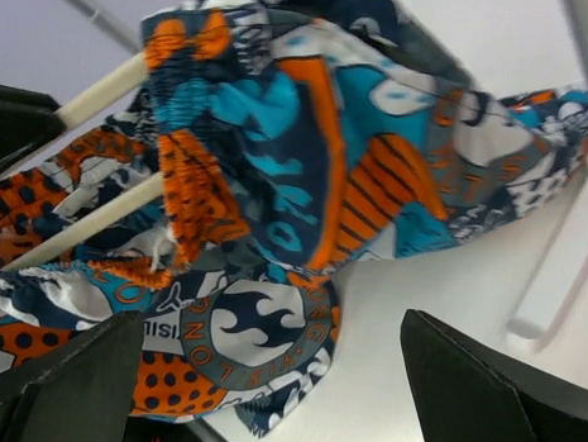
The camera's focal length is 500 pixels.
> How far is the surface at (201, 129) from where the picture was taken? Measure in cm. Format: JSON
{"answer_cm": 23.2}
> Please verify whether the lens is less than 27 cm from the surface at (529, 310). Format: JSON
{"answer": false}
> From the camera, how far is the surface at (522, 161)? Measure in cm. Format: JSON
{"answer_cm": 32.9}
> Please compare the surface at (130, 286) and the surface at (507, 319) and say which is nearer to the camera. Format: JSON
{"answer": "surface at (130, 286)"}
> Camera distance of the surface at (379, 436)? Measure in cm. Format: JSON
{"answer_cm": 45.9}
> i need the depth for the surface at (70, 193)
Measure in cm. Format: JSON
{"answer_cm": 29.7}
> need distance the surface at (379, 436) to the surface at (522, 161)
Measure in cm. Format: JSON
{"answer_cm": 28.3}
